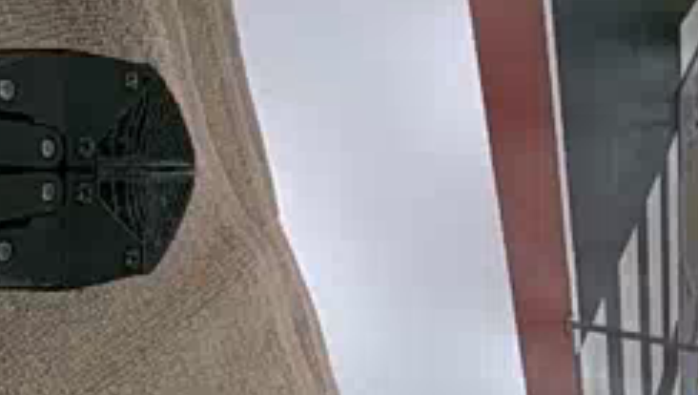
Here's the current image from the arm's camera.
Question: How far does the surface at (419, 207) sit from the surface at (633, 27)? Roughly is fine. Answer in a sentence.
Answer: The distance separating the surface at (633, 27) and the surface at (419, 207) is roughly 4.6 meters.

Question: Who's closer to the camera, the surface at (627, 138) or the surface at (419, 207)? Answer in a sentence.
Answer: Between the surface at (627, 138) and the surface at (419, 207), the one more in the foreground is the surface at (419, 207).

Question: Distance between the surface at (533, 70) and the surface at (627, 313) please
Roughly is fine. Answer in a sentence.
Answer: The distance of the surface at (533, 70) from the surface at (627, 313) is about 2.8 meters.

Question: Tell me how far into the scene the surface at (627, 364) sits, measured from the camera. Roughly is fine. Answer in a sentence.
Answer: The range from the camera to the surface at (627, 364) is 4.8 meters.

